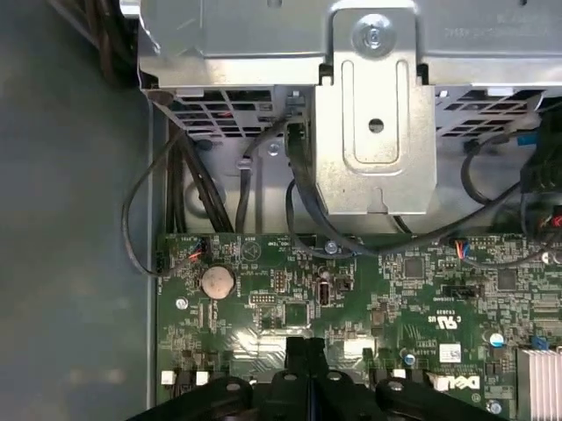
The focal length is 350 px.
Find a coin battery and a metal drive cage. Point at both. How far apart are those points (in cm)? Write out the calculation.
Coin battery: pixel (217, 282), depth ≈ 21.4 cm
Metal drive cage: pixel (372, 114), depth ≈ 13.9 cm
Offset across the image ≈ 11.1 cm
Depth offset = 21.4 - 13.9 = 7.5 cm
Straight-line distance = √(offset across the image² + depth offset²) = √(11.1² + 7.5²) = 13.4 cm
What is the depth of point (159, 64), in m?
0.143
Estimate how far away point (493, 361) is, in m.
0.215
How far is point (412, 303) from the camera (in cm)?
21.7
